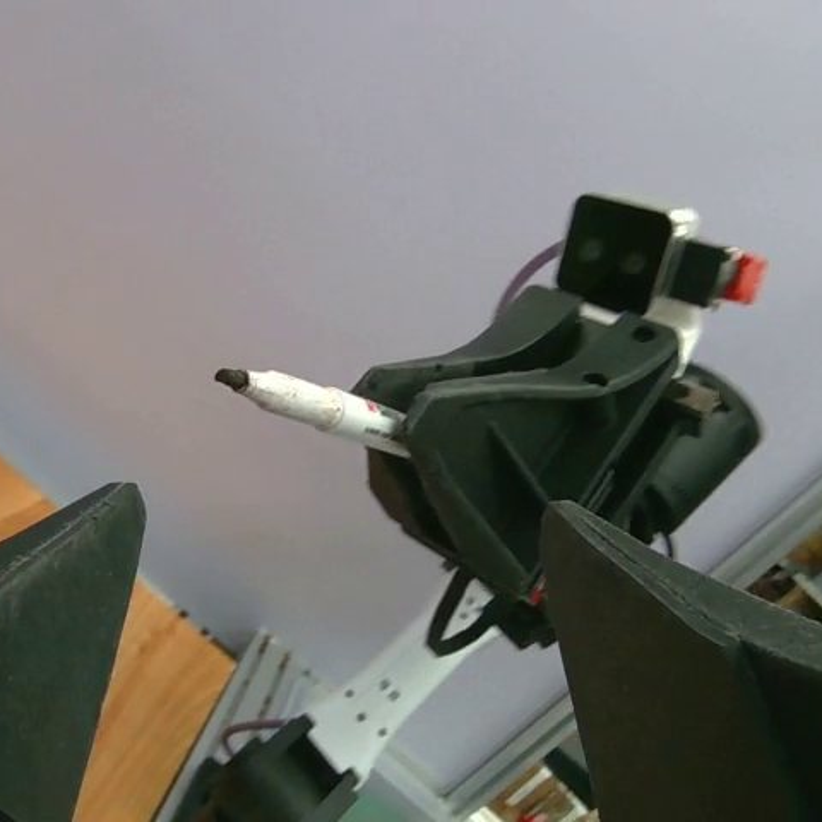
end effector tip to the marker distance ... 0.021 m
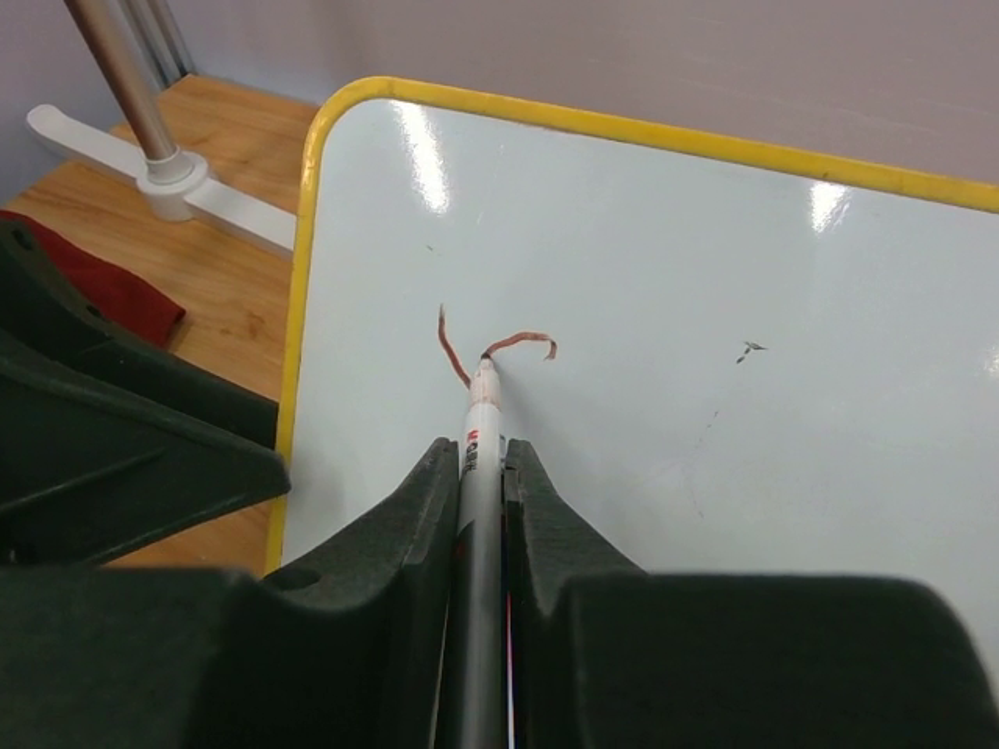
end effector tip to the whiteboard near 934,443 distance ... 0.114 m
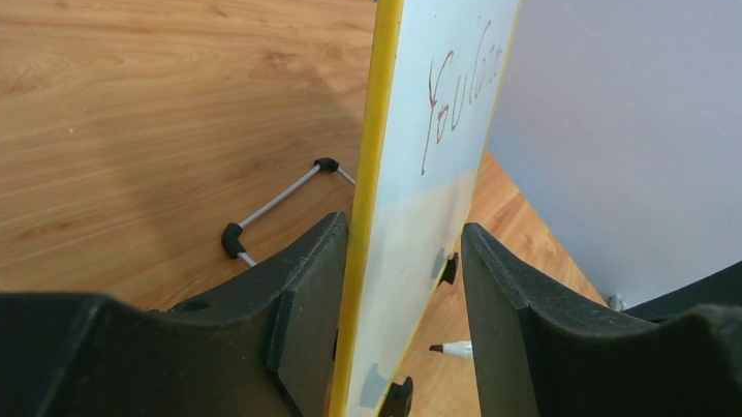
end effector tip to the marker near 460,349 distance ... 0.287 m
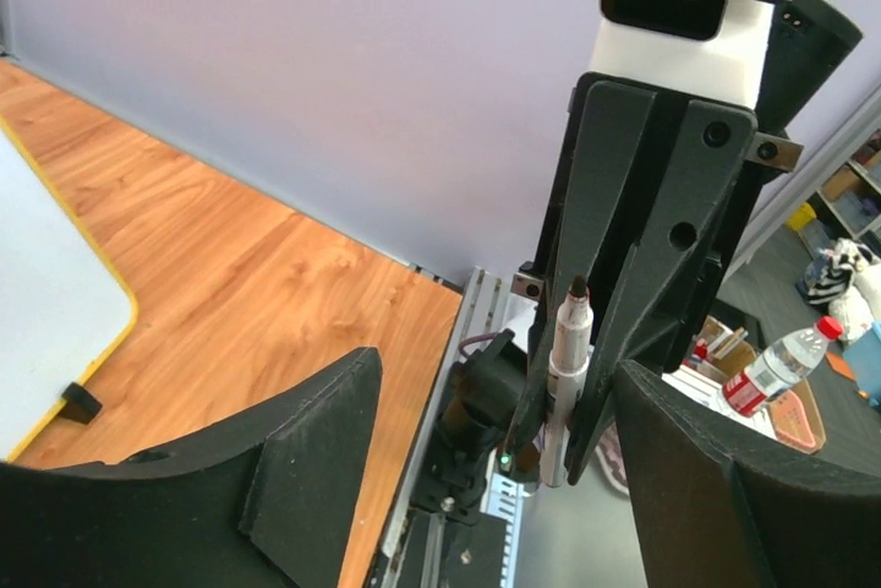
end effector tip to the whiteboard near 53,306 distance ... 0.415 m
